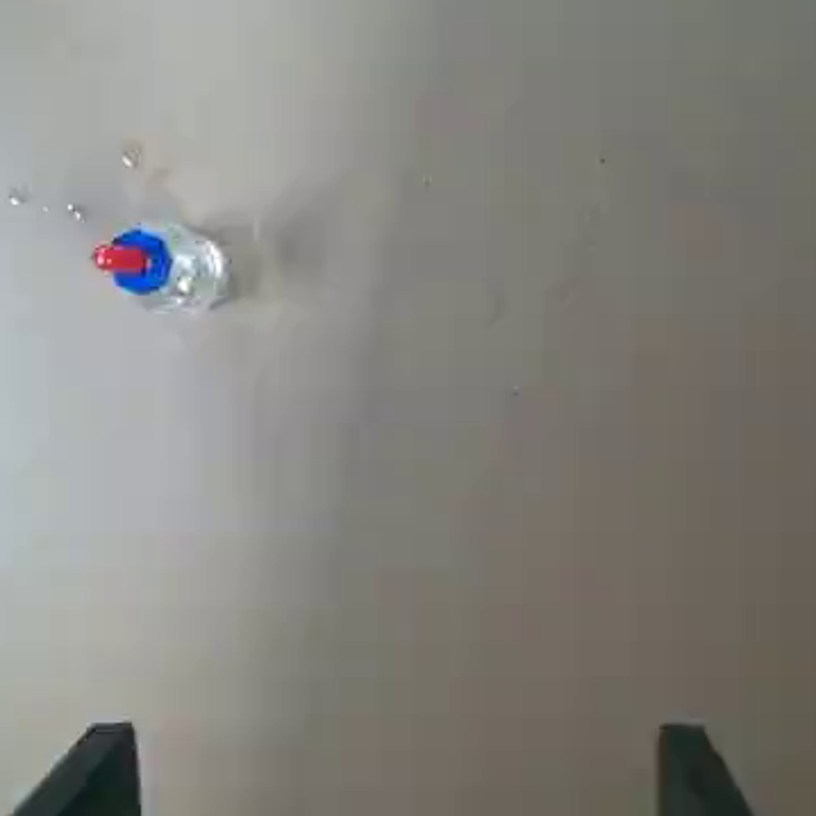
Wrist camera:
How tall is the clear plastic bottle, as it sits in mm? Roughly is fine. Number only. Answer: 117
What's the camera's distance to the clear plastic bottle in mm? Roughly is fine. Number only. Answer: 499
